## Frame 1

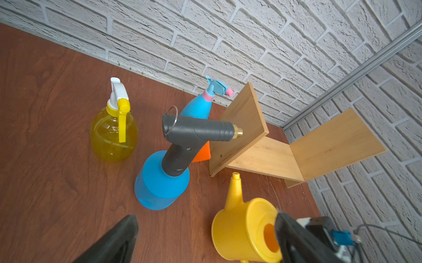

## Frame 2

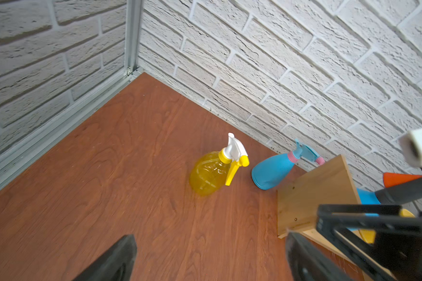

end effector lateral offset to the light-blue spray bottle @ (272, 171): 0.177 metres to the right
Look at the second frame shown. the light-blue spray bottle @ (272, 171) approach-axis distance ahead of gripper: 0.335 metres
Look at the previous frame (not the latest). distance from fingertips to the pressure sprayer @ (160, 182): 0.181 metres
